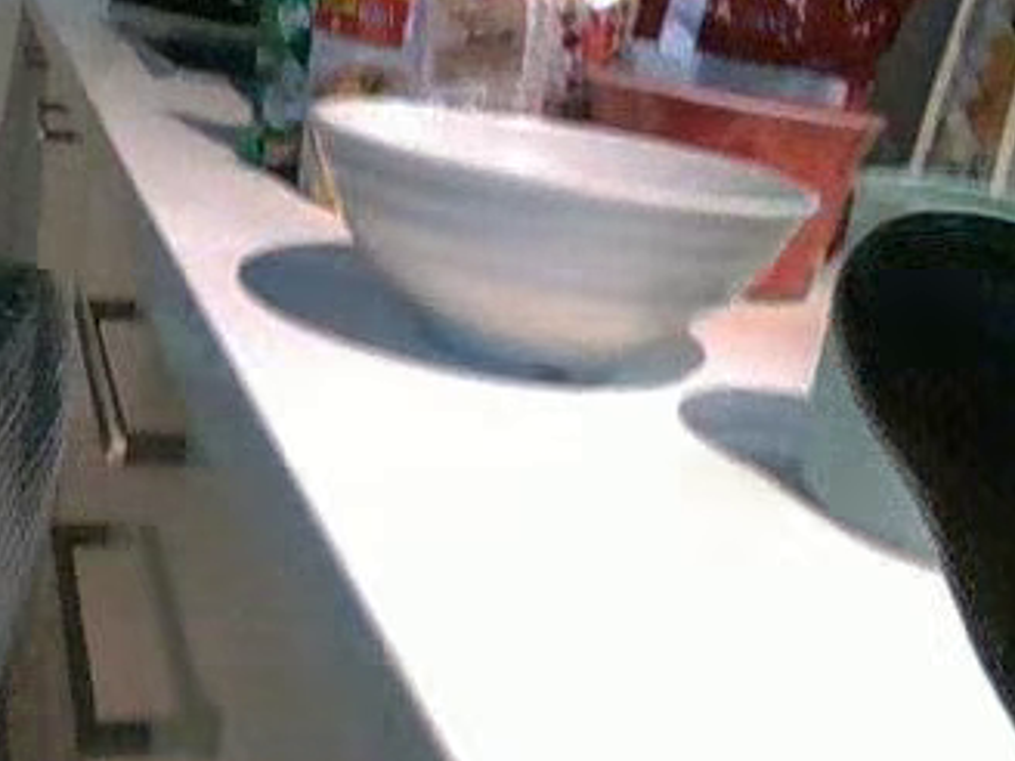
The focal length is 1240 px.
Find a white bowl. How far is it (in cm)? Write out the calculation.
Location: (558, 242)
Edges: (340, 205), (751, 280)
Apparent size = sqrt((751 - 340)^2 + (280 - 205)^2) = 418 px
Physical size ≈ 12.4 cm
Distance from the camera = focal length * physical size / apparent size = 1240 * 12.4 / 418 = 36.8 cm
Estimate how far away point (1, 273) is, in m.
0.09
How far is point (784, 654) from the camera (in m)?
0.23
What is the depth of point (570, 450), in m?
0.33
